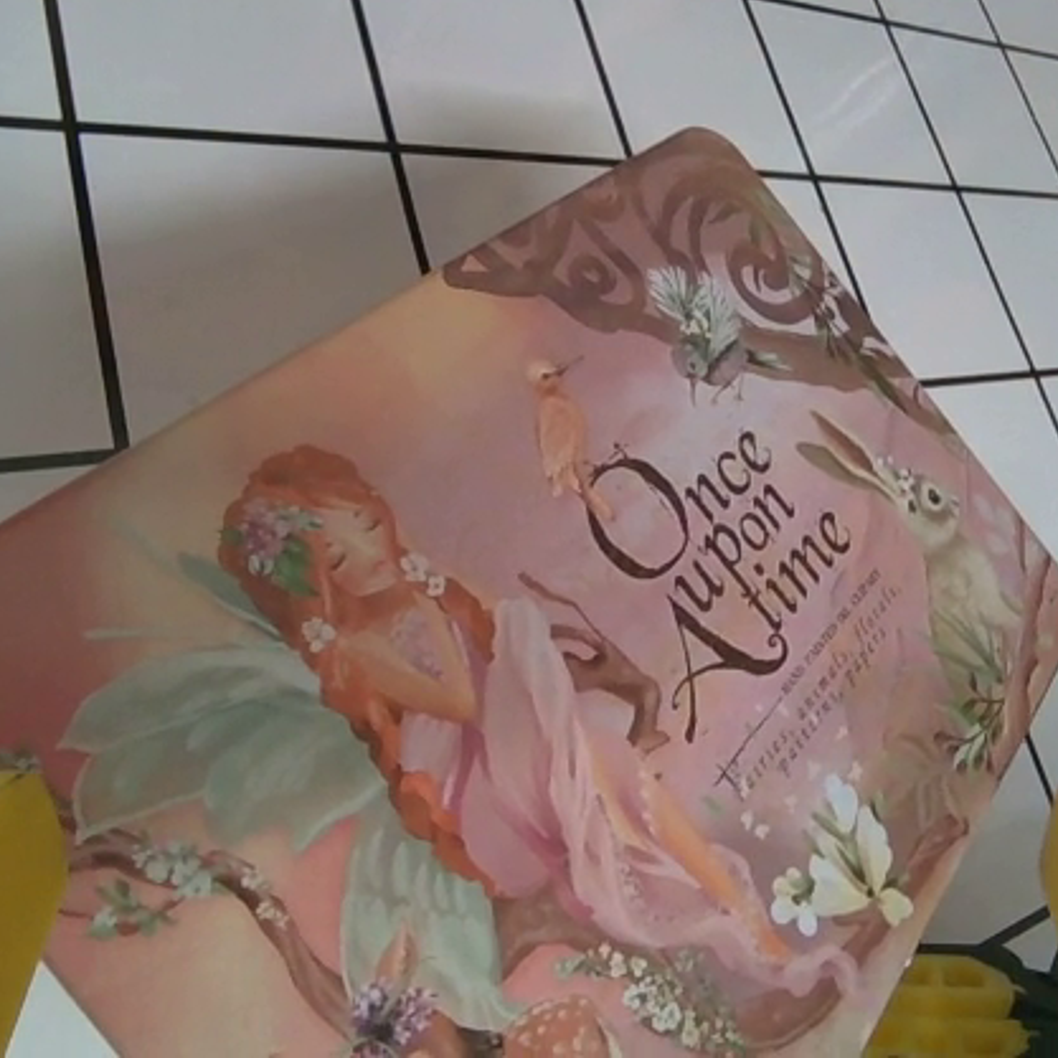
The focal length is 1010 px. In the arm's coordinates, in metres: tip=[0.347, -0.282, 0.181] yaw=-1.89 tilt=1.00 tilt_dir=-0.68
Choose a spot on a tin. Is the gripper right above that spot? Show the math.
Tin: pixel (493, 653)
Spot straight below the gripper: (282, 868)
Offset right in the image ~ 0.035 m
Offset up in the image ~ 0.040 m
Image right, in the arm's axes = (cos(yaw), sin(yaw)) = (cos(-1.89), sin(-1.89)) = (-0.314, -0.949)
Image up, in the arm's axes = (-sin(yaw), cos(yaw)) = (0.949, -0.314)
Move = offset right * image right + offset up * image up = 0.035 * (-0.314, -0.949) + 0.040 * (0.949, -0.314) = (0.027, -0.046) m
New position = tip + move = (0.347, -0.282) + (0.027, -0.046) = (0.374, -0.328) m
Length of the move = sqrt(0.027**2 + (-0.046)**2) = 0.053 m
Lined up (within 0.02 m)? 0.053 >= 0.02, so no
